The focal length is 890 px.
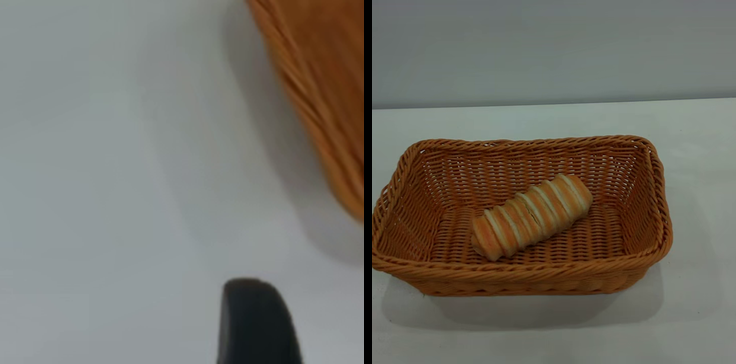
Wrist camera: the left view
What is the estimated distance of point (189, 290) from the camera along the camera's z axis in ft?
1.84

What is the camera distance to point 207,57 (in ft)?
1.98

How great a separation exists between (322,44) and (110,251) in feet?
0.63

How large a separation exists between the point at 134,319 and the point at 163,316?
18 millimetres

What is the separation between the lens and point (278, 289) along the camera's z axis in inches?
21.97

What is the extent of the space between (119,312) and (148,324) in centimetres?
1.9

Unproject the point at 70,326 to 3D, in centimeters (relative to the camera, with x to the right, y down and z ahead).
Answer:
(-6.9, 9.1, 55.7)

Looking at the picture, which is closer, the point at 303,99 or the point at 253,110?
the point at 303,99

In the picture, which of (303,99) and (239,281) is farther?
(239,281)

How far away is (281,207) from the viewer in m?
0.57

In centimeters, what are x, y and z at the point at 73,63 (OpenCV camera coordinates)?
(-7.4, -8.2, 60.5)

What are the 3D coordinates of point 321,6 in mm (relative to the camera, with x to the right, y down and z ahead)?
(89, -114, 585)

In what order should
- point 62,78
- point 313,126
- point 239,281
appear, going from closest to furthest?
point 313,126
point 239,281
point 62,78

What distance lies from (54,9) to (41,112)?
3.07 inches

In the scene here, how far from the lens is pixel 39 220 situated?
0.58m

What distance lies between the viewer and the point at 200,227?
57.0cm

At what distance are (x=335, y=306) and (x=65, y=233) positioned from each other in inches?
6.81

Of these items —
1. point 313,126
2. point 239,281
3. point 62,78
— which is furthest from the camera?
point 62,78

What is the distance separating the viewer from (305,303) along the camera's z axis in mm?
555

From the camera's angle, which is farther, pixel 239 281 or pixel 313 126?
pixel 239 281

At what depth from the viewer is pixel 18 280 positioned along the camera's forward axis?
0.57 m

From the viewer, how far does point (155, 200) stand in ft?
1.89

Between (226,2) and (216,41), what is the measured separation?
3.0cm
